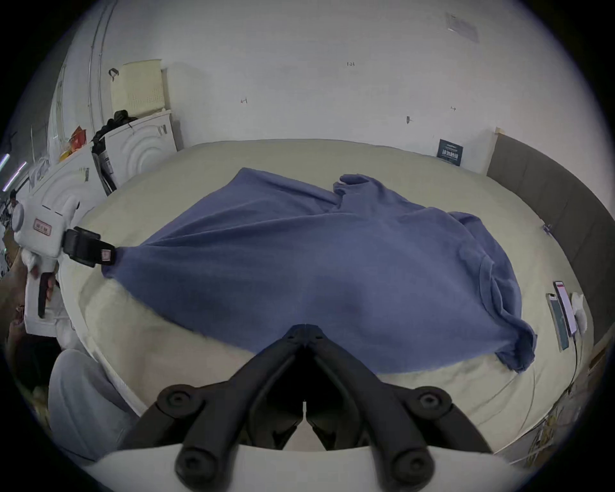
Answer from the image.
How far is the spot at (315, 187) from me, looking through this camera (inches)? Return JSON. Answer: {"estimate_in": 14}
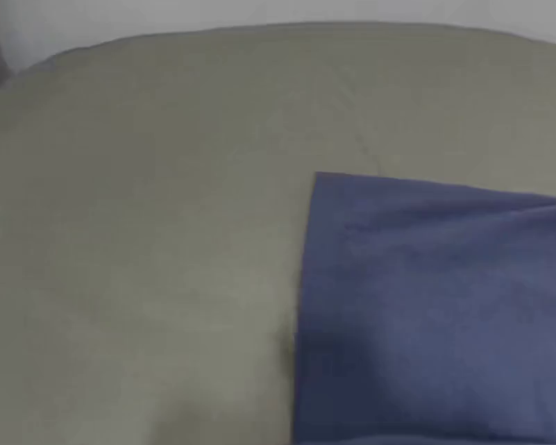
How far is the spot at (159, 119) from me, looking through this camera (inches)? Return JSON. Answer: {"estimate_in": 16}
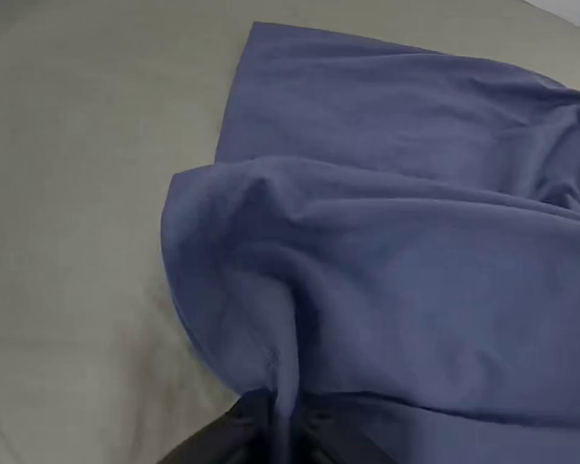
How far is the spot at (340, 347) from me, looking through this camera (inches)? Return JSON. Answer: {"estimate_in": 5}
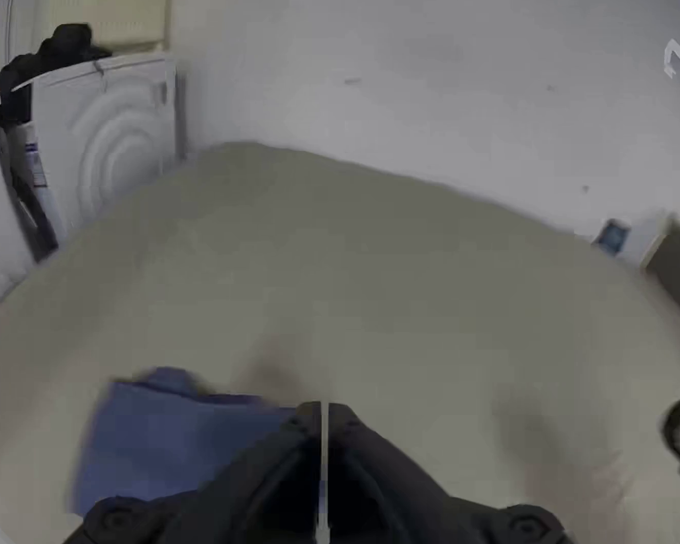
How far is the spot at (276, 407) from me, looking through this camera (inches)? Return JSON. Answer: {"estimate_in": 11}
